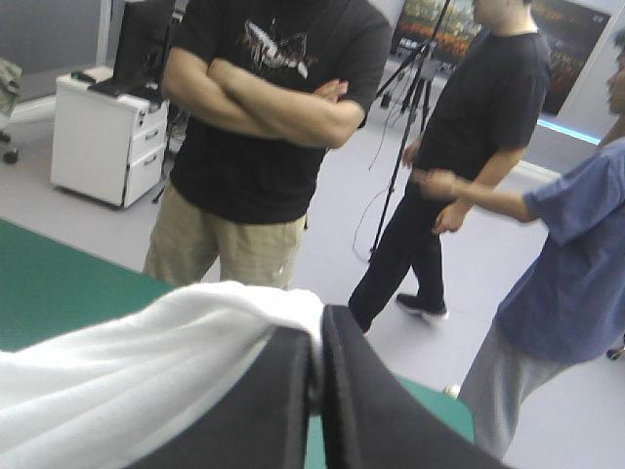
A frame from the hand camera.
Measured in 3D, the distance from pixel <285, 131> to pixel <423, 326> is 1.71 m.
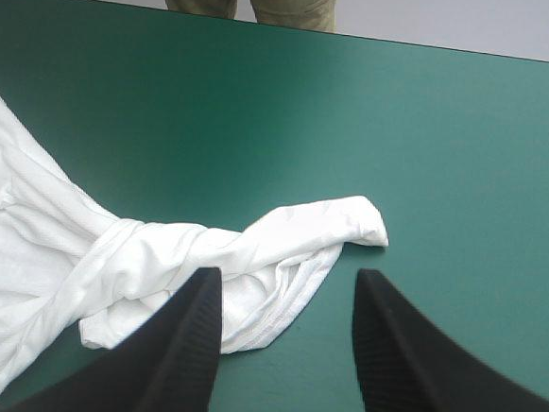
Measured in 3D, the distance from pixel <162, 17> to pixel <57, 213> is 0.32 m.
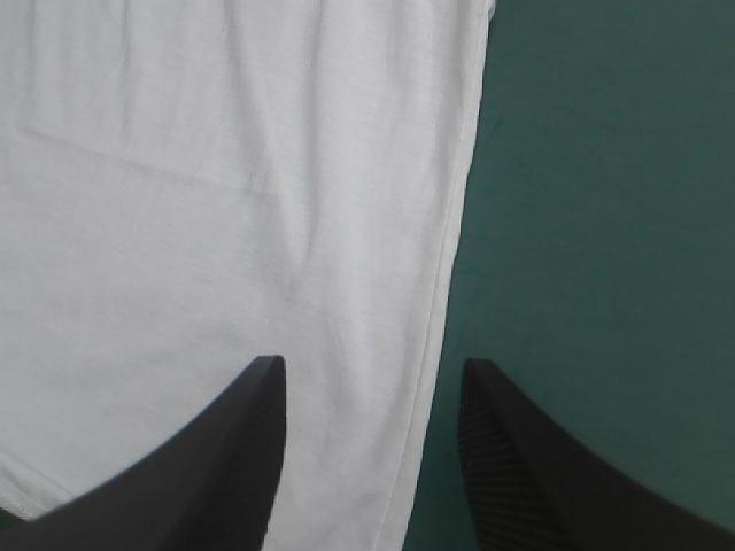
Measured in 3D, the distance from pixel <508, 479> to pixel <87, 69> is 0.35 m.
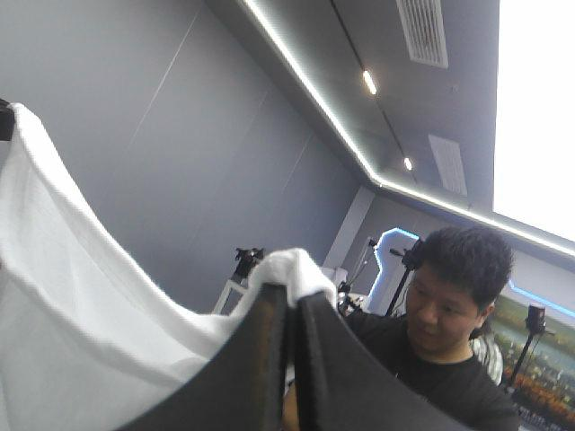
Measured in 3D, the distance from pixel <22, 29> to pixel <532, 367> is 4.81 m.
